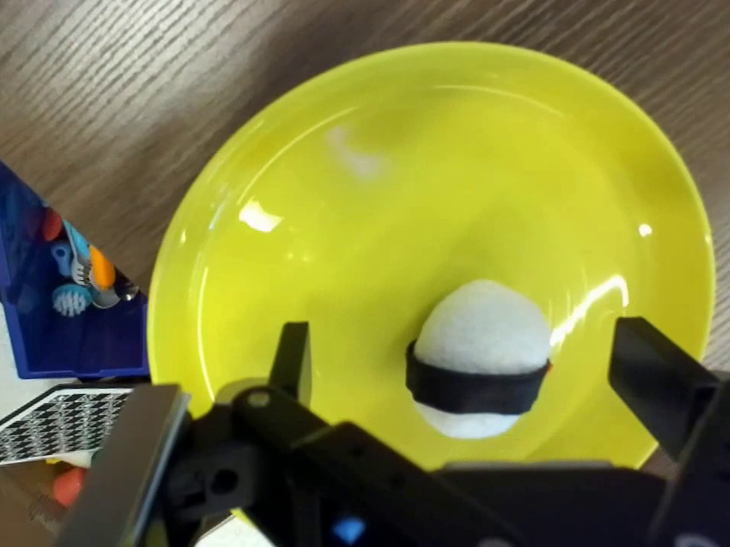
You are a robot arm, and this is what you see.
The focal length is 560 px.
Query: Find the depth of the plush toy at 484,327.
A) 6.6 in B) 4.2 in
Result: A
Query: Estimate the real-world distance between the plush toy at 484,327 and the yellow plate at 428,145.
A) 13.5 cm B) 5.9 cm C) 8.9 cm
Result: B
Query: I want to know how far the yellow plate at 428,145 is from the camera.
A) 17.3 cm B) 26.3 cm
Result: A
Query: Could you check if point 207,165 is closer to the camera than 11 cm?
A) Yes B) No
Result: B
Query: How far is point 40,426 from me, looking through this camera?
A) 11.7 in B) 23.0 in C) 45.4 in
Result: B
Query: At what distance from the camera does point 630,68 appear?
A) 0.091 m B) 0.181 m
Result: B
